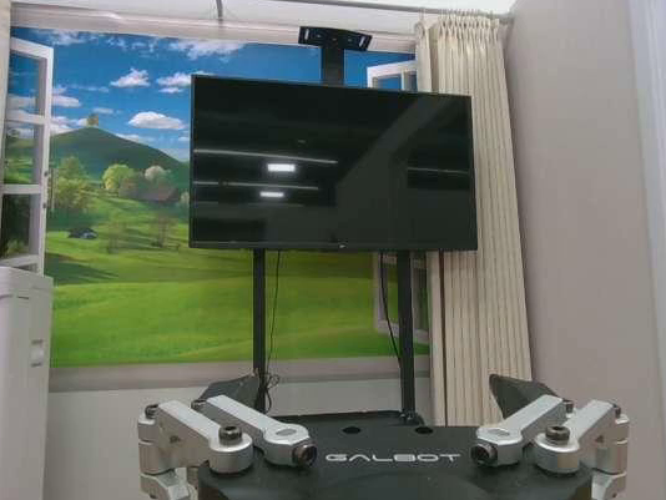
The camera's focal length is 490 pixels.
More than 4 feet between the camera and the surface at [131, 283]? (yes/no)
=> Yes.
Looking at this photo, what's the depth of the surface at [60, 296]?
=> The photo places the surface at [60, 296] at a depth of 5.6 feet.
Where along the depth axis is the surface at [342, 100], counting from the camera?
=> The range from the camera to the surface at [342, 100] is 5.5 feet.
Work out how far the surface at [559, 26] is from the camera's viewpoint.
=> From the viewpoint of this photo, the surface at [559, 26] is 5.4 feet away.
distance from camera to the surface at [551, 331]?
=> The surface at [551, 331] appears at a camera distance of 5.4 feet.
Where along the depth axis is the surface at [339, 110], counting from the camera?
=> In camera coordinates, the surface at [339, 110] has a depth of 5.4 feet.
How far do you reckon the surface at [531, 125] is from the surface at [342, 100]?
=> The segment joining the surface at [531, 125] and the surface at [342, 100] has a length of 2.4 feet.
